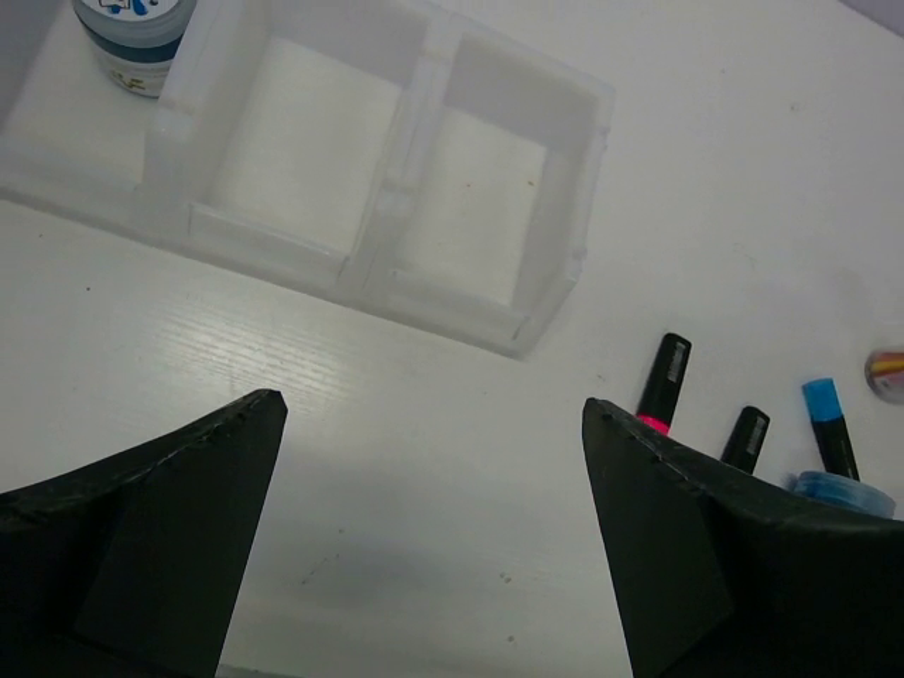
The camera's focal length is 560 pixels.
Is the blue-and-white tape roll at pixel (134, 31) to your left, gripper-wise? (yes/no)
yes

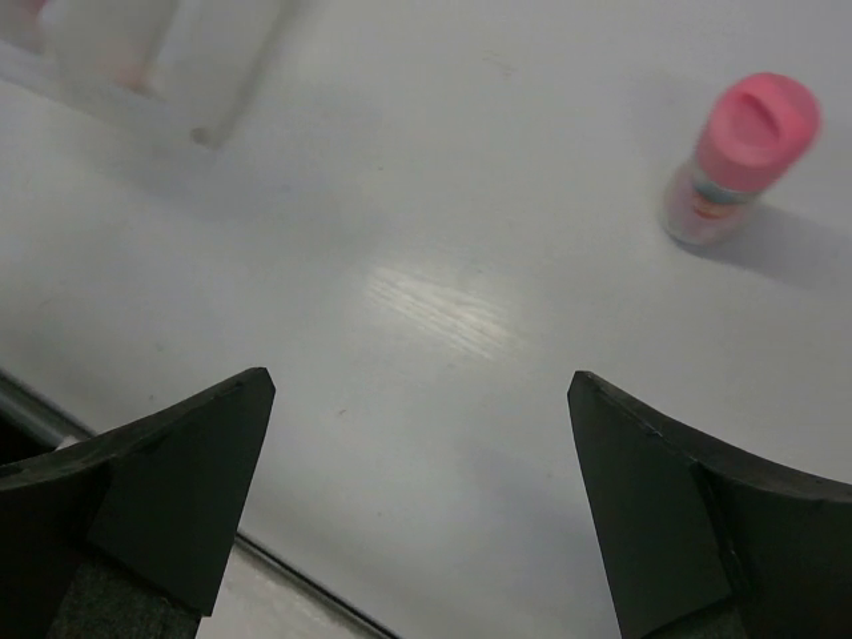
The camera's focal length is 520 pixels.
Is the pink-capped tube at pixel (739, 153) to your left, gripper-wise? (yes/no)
no

